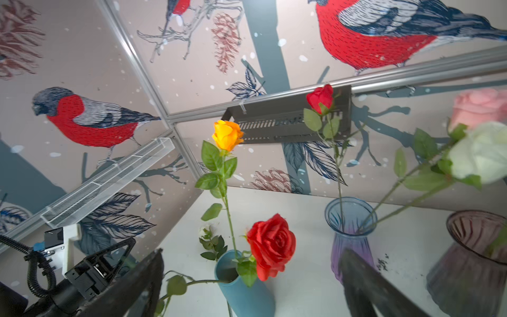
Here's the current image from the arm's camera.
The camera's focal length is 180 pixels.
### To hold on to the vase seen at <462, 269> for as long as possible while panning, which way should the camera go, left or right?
right

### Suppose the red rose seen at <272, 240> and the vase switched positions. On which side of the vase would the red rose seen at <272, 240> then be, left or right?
right

